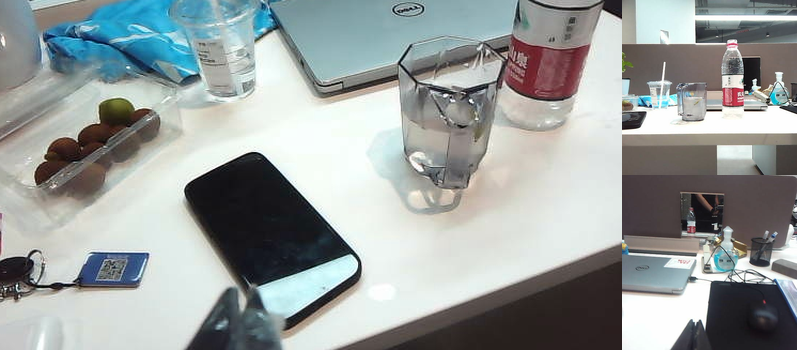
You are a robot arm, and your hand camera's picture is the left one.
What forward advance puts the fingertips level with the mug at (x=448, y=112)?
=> Around 0.24m.
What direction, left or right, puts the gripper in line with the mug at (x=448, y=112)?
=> Right.
